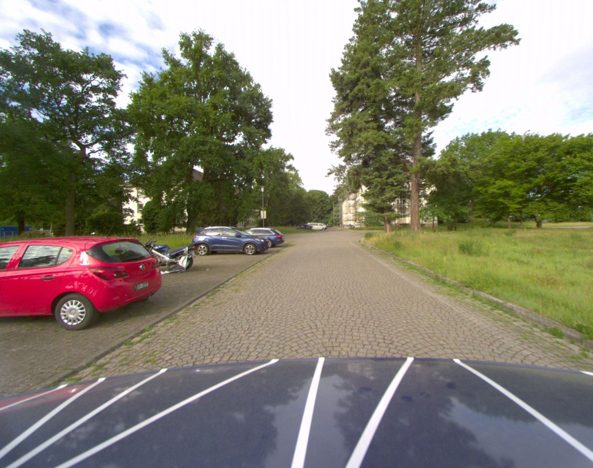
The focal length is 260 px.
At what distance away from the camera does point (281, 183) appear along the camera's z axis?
74362 millimetres

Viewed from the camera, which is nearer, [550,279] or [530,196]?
[550,279]

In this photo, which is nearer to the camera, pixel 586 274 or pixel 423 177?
pixel 586 274

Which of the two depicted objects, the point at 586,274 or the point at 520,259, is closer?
the point at 586,274

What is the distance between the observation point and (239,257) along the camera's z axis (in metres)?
14.8

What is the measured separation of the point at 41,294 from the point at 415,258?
10.5 meters

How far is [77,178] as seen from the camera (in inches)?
1011

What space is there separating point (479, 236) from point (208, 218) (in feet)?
156

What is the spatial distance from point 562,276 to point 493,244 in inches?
260

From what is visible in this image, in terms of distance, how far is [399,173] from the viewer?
2502cm

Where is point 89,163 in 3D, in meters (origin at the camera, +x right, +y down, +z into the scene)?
(-19.99, -6.91, 27.80)

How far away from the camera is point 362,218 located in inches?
2588

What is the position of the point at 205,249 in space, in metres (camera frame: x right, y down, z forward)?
(-4.81, 0.85, 14.94)

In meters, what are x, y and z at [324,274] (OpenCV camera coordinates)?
(0.96, 1.31, 8.62)

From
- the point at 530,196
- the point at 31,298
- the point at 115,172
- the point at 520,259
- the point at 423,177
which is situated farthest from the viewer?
the point at 530,196

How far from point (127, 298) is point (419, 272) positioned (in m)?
7.91

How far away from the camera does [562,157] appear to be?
928 inches

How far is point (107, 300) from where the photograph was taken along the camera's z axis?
4.65 m

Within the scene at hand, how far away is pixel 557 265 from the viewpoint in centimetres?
763

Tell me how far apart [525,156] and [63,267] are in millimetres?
37391

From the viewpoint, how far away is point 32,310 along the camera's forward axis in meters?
4.57

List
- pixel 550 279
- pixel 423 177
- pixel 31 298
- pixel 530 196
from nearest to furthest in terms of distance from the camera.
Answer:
1. pixel 31 298
2. pixel 550 279
3. pixel 423 177
4. pixel 530 196

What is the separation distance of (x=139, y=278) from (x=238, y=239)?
951cm
